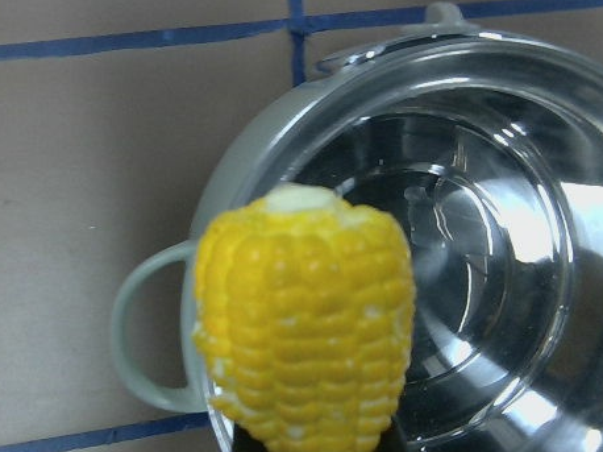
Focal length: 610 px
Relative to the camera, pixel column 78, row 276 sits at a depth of 36 cm.
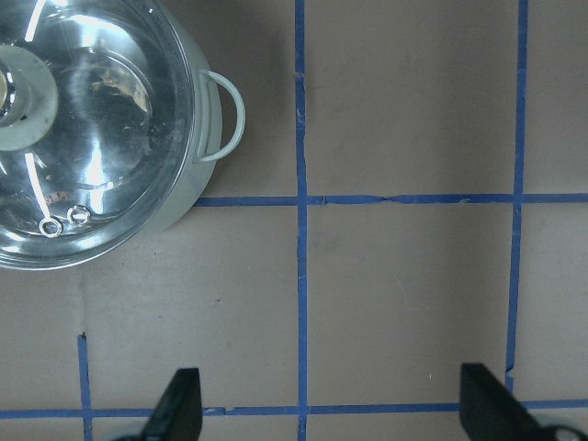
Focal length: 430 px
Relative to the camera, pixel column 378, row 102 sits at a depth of 45 cm.
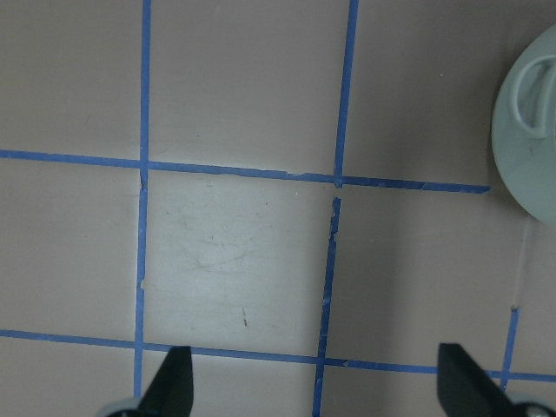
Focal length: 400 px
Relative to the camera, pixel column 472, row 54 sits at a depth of 46 cm.
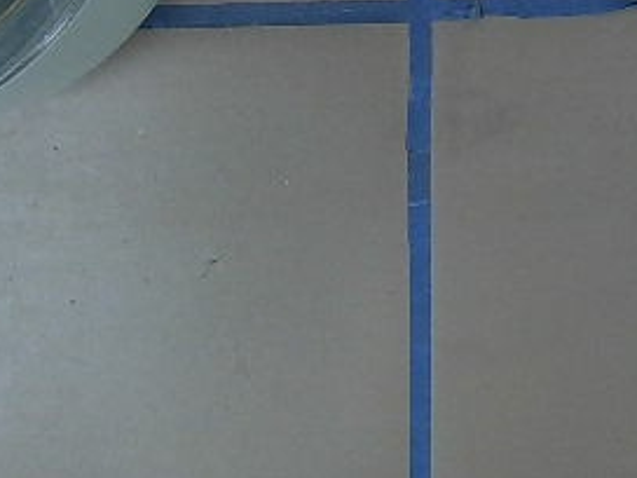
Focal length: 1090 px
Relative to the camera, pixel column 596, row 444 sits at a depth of 51 cm.
